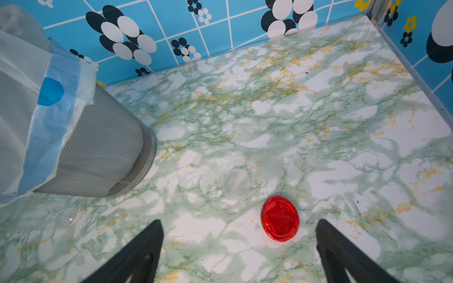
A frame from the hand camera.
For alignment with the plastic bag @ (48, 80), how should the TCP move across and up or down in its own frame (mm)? Left: 204 mm and up: 64 mm.
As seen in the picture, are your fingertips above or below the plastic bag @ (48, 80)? Below.
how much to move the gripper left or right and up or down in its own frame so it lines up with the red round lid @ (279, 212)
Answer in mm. Right: 71 mm and down: 133 mm.
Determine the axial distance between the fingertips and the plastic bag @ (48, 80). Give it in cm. 11.5 cm.
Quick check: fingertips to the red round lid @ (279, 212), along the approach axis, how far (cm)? 12.2 cm.
